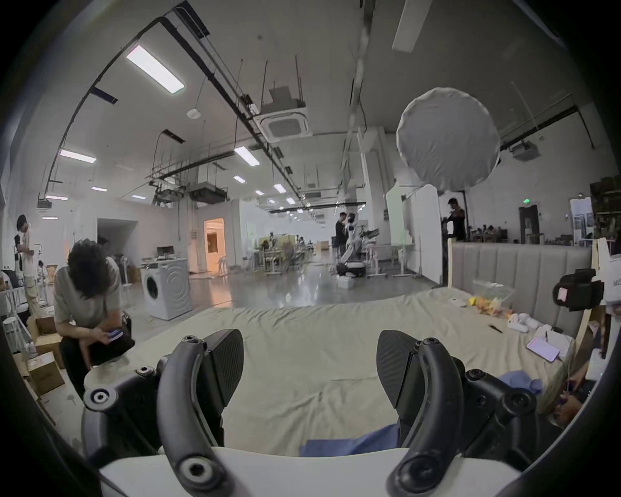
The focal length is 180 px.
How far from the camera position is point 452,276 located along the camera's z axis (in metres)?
1.150

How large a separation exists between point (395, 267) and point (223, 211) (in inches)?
268.73

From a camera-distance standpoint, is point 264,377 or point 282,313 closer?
point 264,377

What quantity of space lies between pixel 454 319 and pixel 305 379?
2.544 feet

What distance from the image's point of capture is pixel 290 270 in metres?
6.374

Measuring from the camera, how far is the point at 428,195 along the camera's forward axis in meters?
2.762

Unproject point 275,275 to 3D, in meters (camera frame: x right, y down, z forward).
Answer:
(-1.088, 0.806, 5.567)

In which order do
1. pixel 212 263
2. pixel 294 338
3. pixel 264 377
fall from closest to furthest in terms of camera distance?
pixel 264 377 → pixel 294 338 → pixel 212 263

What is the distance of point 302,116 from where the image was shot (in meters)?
2.854

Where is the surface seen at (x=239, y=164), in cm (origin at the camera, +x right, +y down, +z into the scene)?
(-320.0, -379.2, 729.5)

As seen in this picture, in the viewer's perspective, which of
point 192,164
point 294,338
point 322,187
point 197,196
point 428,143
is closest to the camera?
point 294,338

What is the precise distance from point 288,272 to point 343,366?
5391mm

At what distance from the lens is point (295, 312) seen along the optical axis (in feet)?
3.784

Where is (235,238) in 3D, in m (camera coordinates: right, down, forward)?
(-3.048, -0.434, 7.080)

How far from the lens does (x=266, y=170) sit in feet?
26.060

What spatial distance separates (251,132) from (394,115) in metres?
4.855

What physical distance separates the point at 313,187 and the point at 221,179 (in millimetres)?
4309

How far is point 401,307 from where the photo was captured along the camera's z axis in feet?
3.324

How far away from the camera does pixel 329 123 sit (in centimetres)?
556.5

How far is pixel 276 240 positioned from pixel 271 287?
339.2 cm

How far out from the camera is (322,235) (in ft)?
26.256

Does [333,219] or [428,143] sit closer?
[428,143]

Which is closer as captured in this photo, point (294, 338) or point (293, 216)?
point (294, 338)
